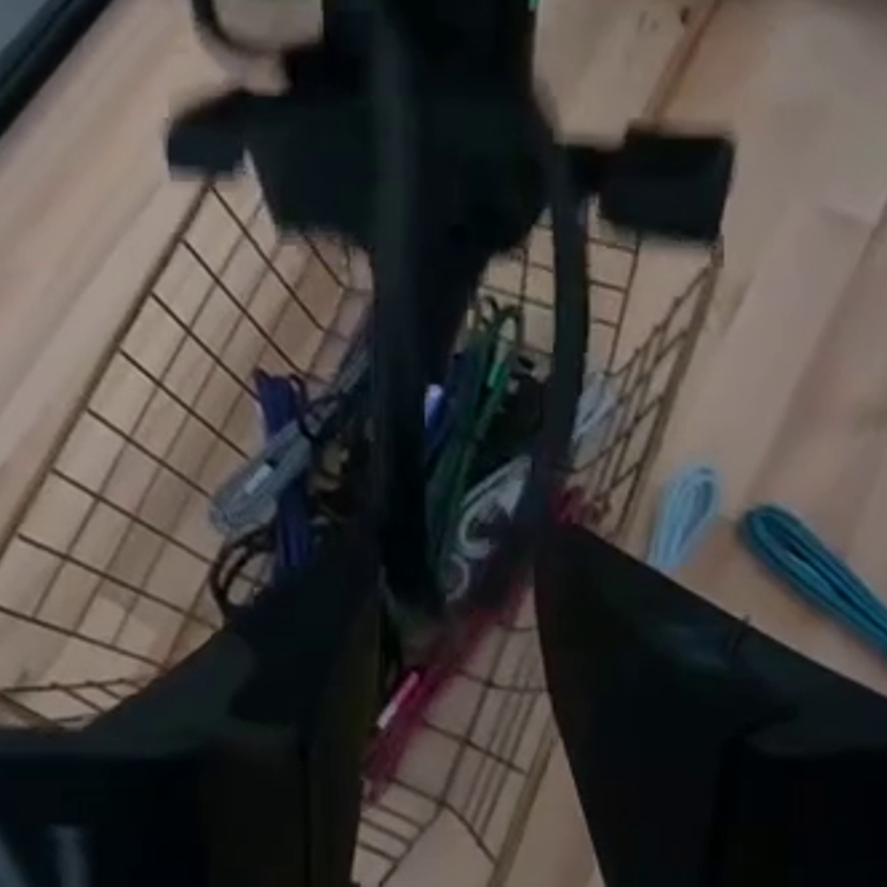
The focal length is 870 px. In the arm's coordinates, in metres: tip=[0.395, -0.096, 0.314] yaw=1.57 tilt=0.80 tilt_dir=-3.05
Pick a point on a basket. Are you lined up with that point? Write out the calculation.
Basket: at (94, 610)
Spot straight below the gripper: (478, 760)
Error right in the picture ~ -0.196 m
Error up in the picture ~ 0.074 m
Picture right, in the arm's axes = (cos(yaw), sin(yaw)) = (cos(1.57), sin(1.57)) = (0.001, 1.000)
Picture up, in the arm's axes = (-sin(yaw), cos(yaw)) = (-1.000, 0.001)
Move = error right * picture right + error up * picture up = -0.196 * (0.001, 1.000) + 0.074 * (-1.000, 0.001) = (-0.074, -0.196) m
Target = tip + move = (0.395, -0.096) + (-0.074, -0.196) = (0.321, -0.292) m
Length of the move = sqrt((-0.074)**2 + (-0.196)**2) = 0.210 m
Lined up (within 0.02 m)? 0.210 >= 0.02, so no
